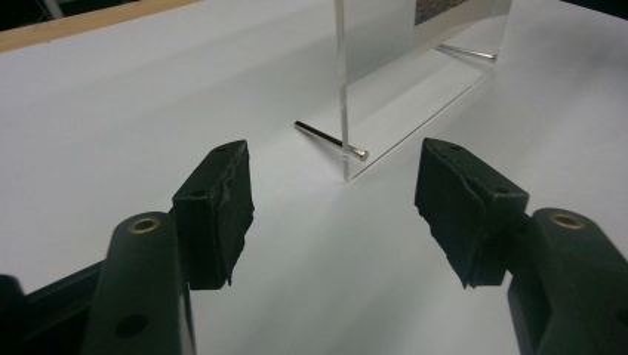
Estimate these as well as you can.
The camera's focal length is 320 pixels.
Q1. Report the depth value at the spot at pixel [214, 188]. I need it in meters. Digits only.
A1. 0.078

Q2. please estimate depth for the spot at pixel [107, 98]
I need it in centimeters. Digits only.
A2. 27.0

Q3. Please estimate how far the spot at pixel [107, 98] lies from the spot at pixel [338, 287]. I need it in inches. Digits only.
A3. 9.7

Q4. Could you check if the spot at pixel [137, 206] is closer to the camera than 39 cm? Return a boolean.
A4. true

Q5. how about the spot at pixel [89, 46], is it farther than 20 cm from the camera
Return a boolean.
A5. true

